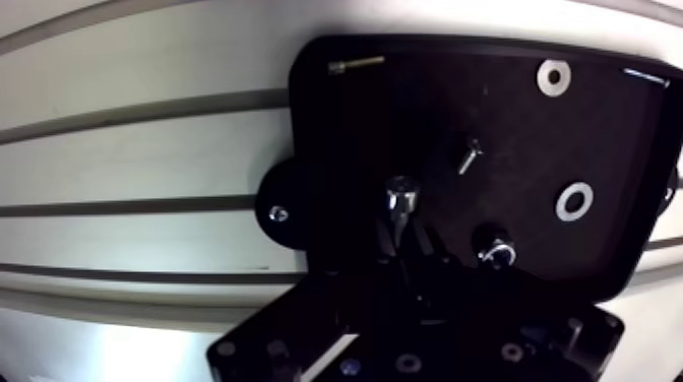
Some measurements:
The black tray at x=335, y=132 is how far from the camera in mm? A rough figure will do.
159
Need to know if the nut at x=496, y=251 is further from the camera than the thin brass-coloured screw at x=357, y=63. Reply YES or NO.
YES
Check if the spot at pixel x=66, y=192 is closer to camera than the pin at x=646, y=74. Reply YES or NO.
NO
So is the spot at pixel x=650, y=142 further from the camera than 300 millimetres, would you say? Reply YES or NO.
NO
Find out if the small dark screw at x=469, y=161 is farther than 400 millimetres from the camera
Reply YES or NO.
NO
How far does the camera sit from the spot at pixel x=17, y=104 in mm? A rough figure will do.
155
